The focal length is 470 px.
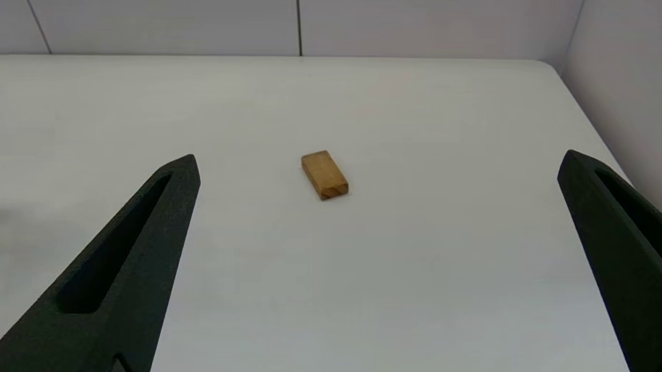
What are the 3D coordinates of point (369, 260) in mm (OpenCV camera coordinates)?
(33, 63, 395)

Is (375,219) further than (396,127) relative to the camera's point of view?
No

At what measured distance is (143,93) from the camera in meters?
0.624

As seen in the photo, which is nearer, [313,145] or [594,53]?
[313,145]

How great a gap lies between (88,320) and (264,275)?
12.41 inches

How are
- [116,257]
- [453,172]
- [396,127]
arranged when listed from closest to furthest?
[116,257], [453,172], [396,127]

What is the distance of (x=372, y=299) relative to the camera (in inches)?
14.38

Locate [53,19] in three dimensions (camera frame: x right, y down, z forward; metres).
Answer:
(-0.399, -0.240, 0.672)

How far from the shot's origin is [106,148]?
528 millimetres

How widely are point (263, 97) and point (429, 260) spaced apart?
1.078ft

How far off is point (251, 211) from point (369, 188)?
0.118 meters

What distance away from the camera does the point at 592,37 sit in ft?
1.966

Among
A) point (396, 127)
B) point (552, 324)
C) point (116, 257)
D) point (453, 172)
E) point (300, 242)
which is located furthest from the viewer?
point (396, 127)

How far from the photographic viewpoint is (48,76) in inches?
26.33

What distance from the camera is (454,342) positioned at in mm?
336

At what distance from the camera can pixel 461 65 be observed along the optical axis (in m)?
0.679

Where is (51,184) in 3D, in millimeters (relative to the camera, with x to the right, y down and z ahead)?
(-287, -2, 479)

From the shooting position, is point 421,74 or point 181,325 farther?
point 421,74

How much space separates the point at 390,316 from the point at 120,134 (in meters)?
0.385

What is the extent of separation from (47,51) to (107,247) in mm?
755

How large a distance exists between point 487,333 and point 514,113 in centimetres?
32.6

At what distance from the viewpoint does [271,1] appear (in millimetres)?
637

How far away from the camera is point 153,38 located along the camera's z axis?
0.684 meters
